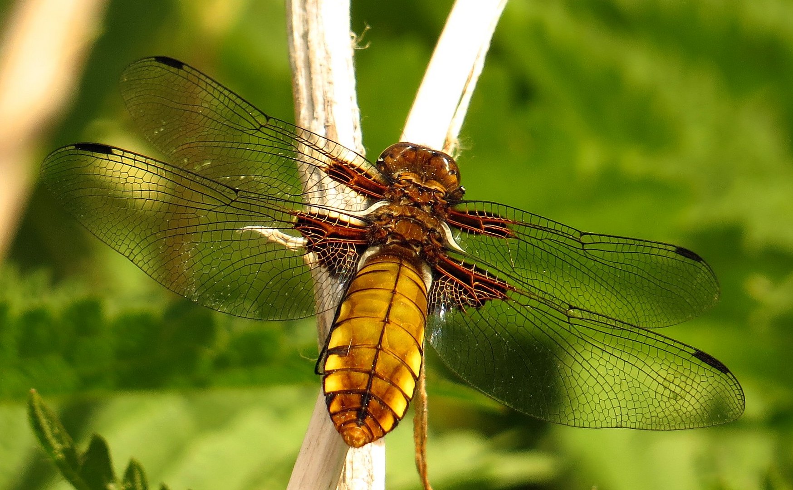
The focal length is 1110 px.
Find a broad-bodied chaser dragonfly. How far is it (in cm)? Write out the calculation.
Position in the image: (394, 267)
Opposite edges: (66, 147), (741, 395)
Size in pixels = sqrt((741 - 66)**2 + (395 - 147)**2) = 719 px
True size ~ 7.1 cm
Distance = focal length * true size / size in pixels = 1110 * 7.1 / 719 = 11.0 cm
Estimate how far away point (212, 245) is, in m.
0.109
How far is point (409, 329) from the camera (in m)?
0.101
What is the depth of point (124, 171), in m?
0.111
